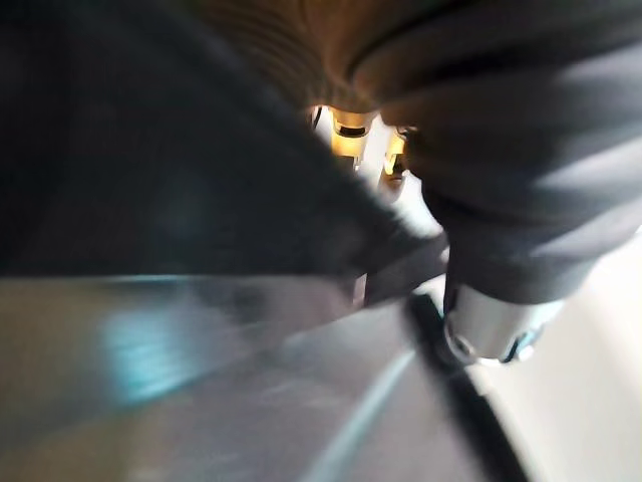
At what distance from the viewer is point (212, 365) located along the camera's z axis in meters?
0.09

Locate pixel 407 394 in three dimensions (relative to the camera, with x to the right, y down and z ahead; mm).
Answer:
(35, 64, 137)

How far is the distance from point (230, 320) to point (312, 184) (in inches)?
2.04

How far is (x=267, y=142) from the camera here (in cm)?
8.6

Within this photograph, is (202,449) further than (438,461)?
No

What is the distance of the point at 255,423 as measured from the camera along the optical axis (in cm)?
8.1

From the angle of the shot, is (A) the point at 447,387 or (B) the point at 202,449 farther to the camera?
(A) the point at 447,387

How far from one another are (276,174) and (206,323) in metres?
0.05

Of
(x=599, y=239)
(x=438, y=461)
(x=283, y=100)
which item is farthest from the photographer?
(x=438, y=461)

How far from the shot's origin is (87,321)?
78 millimetres

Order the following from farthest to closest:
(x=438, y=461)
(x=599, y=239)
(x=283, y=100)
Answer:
(x=438, y=461)
(x=283, y=100)
(x=599, y=239)

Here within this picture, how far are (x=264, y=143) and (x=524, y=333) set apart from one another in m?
0.10

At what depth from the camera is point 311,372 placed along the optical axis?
3.99 inches

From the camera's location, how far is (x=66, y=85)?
4.8 cm

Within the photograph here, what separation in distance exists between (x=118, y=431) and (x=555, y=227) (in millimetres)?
104

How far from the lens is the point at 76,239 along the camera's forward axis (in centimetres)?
7.5

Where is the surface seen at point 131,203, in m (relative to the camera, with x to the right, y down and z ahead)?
(-0.050, -0.012, 0.075)

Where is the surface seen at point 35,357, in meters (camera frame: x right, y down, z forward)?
(-0.059, 0.021, 0.060)

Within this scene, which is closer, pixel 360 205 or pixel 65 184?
pixel 65 184

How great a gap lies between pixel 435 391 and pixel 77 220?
16.7 cm

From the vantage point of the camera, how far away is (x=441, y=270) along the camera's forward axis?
155mm

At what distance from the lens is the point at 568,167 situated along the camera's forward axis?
0.05 m

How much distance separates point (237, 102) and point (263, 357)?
0.07 m
